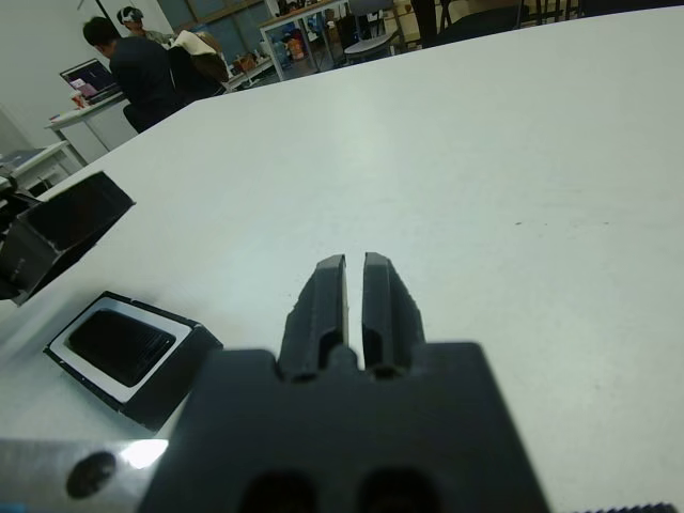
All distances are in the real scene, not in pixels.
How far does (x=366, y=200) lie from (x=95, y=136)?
14.337 ft

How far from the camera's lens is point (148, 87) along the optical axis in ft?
6.89

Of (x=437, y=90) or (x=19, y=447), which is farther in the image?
(x=437, y=90)

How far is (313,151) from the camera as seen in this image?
0.35 meters

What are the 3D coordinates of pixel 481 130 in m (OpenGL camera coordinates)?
(0.109, 0.121, -0.268)

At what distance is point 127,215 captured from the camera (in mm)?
392

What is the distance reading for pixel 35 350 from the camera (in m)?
0.24

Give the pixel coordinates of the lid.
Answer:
[63,229]

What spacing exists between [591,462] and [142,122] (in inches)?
112.23

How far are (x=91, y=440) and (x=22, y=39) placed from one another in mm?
5057

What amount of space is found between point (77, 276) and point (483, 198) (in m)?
0.38

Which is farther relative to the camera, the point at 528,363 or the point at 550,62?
the point at 550,62

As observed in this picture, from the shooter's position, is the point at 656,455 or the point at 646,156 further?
the point at 646,156

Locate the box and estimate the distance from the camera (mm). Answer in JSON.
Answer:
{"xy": [175, 373], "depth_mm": 156}

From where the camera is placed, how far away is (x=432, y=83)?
38.8cm

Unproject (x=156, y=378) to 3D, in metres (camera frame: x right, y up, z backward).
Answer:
(-0.092, -0.049, -0.149)

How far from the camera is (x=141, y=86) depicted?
2.07 m

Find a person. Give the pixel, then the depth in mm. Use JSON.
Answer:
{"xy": [145, 70], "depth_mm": 2027}

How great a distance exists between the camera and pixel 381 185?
0.836 feet

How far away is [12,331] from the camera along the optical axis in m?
0.27
